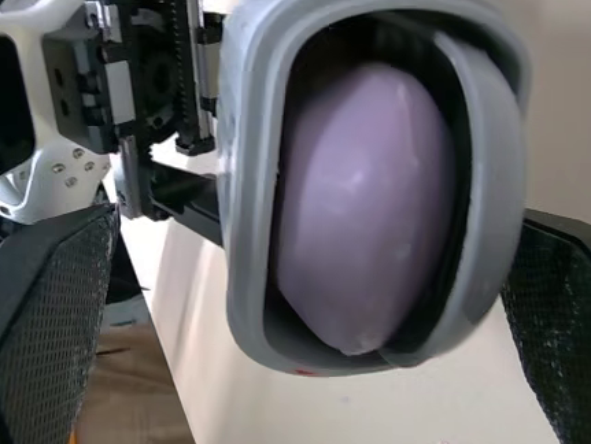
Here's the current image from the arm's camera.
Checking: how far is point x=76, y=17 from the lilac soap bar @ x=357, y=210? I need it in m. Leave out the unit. 0.157
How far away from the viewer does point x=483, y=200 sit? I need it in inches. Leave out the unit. 2.6
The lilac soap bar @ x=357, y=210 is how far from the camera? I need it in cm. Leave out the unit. 6.4
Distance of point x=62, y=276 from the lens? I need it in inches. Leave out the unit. 2.8
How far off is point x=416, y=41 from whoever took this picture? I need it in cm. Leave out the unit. 7.1
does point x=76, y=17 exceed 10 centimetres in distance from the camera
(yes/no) Yes.
